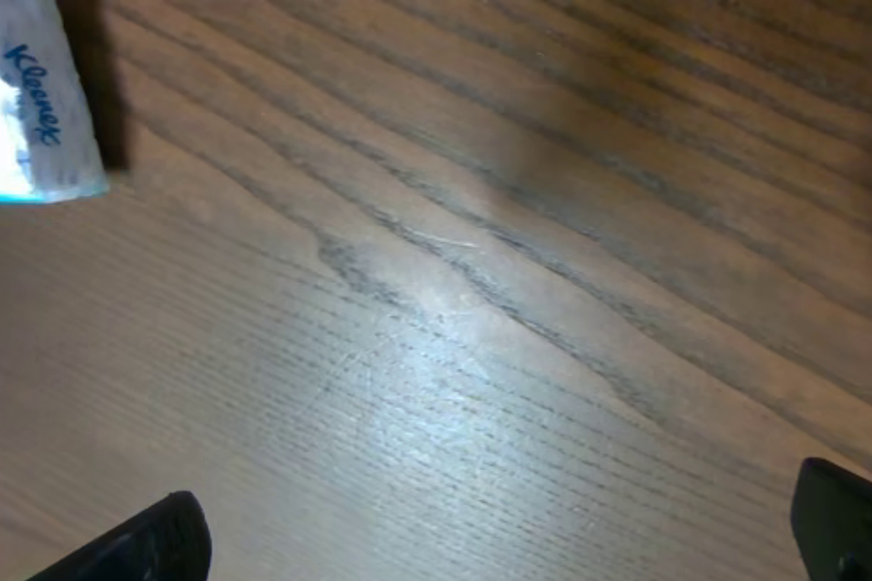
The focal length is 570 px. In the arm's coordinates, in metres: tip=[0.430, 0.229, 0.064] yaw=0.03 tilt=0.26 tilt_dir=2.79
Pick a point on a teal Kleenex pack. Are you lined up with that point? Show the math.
Teal Kleenex pack: at (11, 150)
Going straight down, the gripper lands at: (544, 359)
Gap right in the image ≈ -0.132 m
Gap up in the image ≈ 0.057 m
Image right, in the arm's axes = (cos(yaw), sin(yaw)) = (cos(0.03), sin(0.03)) = (1.000, 0.030)
Image up, in the arm's axes = (-sin(yaw), cos(yaw)) = (-0.030, 1.000)
Move = gap right × image right + gap up × image up = -0.132 × (1.000, 0.030) + 0.057 × (-0.030, 1.000) = (-0.134, 0.053) m
New position = tip + move = (0.430, 0.229) + (-0.134, 0.053) = (0.296, 0.282) m
Distance to move = √((-0.134)² + 0.053²) = 0.144 m
Lined up (within 0.02 m)? 0.144 ≥ 0.02, so no
